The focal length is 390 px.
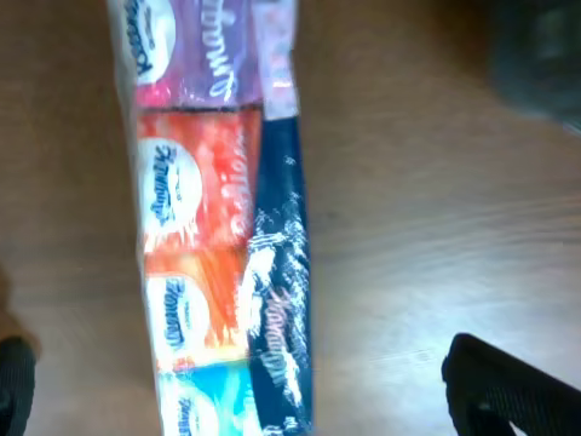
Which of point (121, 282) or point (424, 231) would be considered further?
point (424, 231)

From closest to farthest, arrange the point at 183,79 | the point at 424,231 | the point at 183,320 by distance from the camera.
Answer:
the point at 183,79 < the point at 183,320 < the point at 424,231

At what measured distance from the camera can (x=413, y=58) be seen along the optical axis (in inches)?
8.92

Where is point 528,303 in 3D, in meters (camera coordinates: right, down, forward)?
(0.163, 0.059, 0.285)

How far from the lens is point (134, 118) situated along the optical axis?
0.141 m

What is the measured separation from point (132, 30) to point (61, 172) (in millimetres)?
92

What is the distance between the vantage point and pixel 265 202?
160 millimetres

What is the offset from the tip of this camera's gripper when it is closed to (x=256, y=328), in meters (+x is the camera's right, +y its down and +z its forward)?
(-0.006, 0.015, 0.077)

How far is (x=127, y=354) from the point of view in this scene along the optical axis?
21.6cm

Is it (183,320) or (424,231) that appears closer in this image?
(183,320)

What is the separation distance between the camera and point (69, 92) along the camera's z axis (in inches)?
7.18

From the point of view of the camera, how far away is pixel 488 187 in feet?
0.842

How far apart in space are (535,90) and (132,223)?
0.218 meters

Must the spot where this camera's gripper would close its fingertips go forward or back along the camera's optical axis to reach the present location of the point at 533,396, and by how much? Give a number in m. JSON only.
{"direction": "back", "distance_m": 0.025}

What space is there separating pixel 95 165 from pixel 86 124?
21mm

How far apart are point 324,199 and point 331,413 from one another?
0.143 m

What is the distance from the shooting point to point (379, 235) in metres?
0.243

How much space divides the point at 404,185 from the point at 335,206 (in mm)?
44

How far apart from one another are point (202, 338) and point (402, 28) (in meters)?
0.193

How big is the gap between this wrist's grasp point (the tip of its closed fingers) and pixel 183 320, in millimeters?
77

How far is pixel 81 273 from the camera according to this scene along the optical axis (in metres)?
0.200

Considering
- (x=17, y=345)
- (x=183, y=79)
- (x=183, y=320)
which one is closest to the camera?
(x=17, y=345)

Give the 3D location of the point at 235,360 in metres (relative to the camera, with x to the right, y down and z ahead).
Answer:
(-0.025, 0.063, 0.173)

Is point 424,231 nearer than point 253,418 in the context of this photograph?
No

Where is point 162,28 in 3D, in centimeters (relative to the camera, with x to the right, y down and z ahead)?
(-4.5, -6.7, 13.5)

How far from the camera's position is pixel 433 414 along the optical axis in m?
0.283

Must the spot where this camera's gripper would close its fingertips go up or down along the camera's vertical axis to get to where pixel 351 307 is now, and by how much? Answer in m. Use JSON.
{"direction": "down", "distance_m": 0.021}
